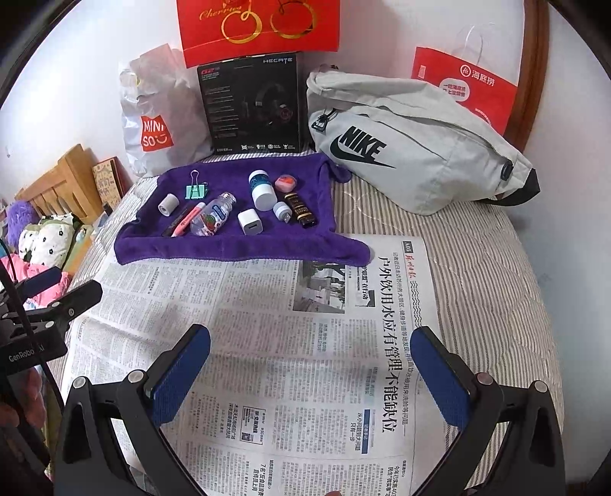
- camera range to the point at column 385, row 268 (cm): 29.4
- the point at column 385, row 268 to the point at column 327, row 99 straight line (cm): 32.8
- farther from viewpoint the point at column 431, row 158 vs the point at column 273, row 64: point at column 273, row 64
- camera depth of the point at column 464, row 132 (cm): 23.0
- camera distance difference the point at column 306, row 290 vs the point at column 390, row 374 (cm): 7.1
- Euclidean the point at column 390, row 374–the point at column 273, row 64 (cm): 52.1
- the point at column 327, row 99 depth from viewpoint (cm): 36.8
